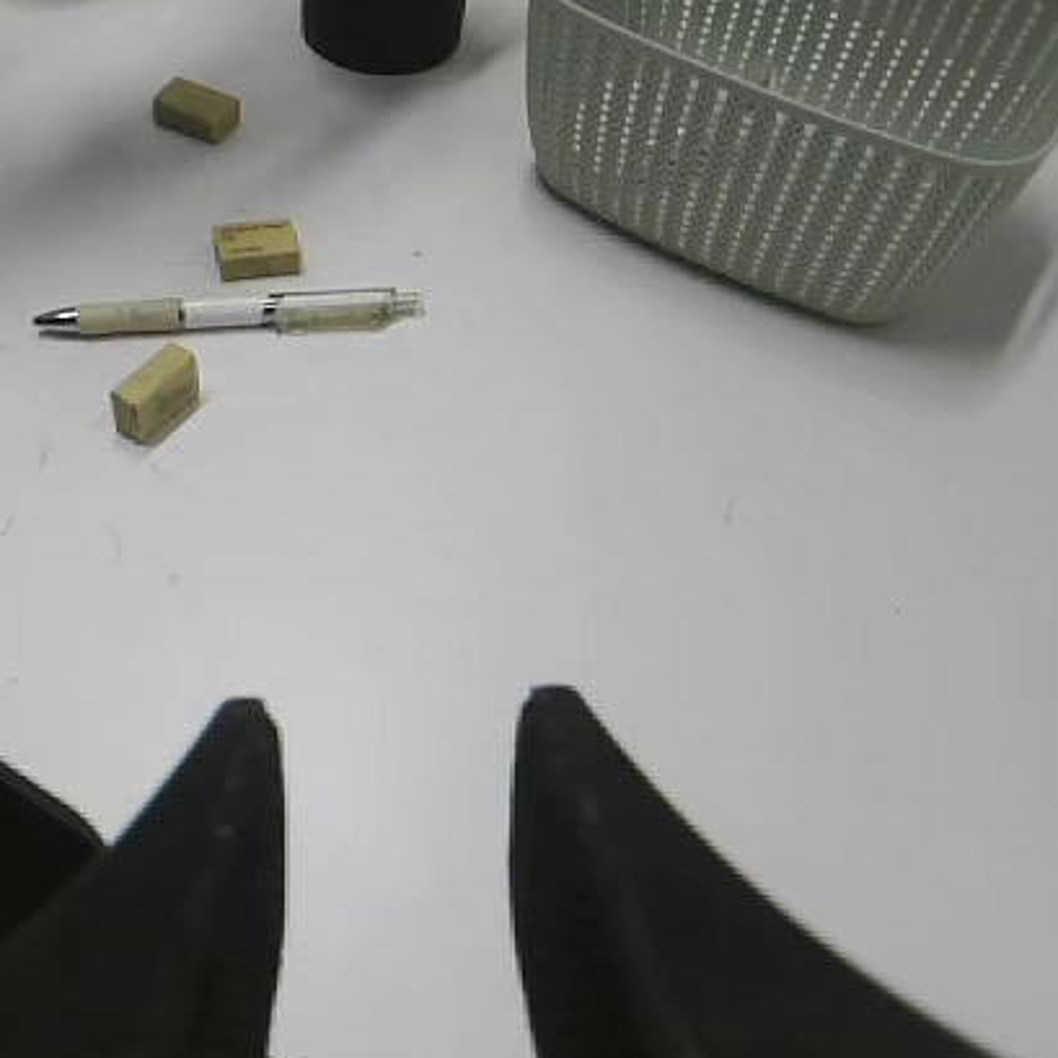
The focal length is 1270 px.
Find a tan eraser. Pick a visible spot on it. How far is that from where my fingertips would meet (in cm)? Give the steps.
Where the fingertips would meet: at (406, 794), depth: about 12.1 cm
Tan eraser: at (156, 397), depth: about 43.5 cm
Forward = object depth - fingertip depth = 43.5 - 12.1 = 31.4 cm
Right of the fingertips: about -8.9 cm
Down from the fingertips: about -7.1 cm
Straight-line distance = sqrt(forward^2 + right^2 + down^2) = sqrt(31.4^2 + (-8.9)^2 + (-7.1)^2) = 33.4 cm
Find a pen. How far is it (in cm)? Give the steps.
Location: (363, 306)
Edge pixels: (34, 324), (422, 307)
Span in the image = sqrt((422 - 34)^2 + (324 - 307)^2) = 388 px
Physical span: about 14.6 cm
Distance from the camera = focal length * physical span / span in the image = 1270 * 14.6 / 388 = 47.8 cm
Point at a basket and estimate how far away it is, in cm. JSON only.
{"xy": [810, 125], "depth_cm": 44.5}
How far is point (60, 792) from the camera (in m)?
0.36
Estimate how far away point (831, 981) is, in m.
0.07
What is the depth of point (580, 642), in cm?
40.5
